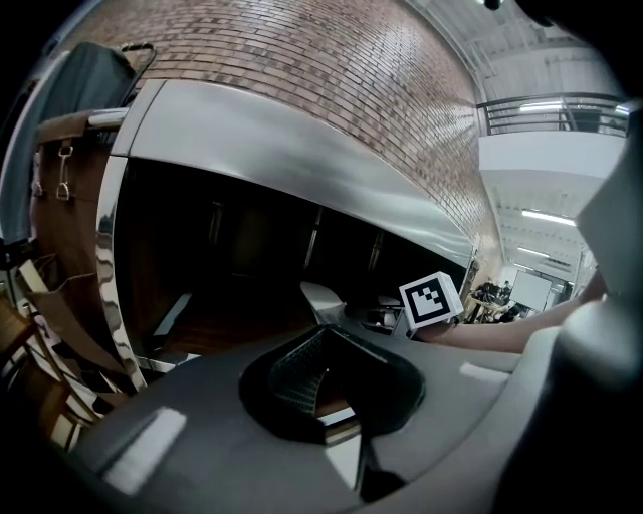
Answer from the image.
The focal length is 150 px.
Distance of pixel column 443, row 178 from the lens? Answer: From the lens, pixel column 443, row 178 is about 104.1 centimetres away.
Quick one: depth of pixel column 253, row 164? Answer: Pixel column 253, row 164 has a depth from the camera of 10.5 centimetres.
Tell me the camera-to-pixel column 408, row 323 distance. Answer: The depth of pixel column 408, row 323 is 17.9 centimetres.
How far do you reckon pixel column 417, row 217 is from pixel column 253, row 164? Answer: In the real scene, pixel column 417, row 217 and pixel column 253, row 164 are separated by 21.9 centimetres, point to point.
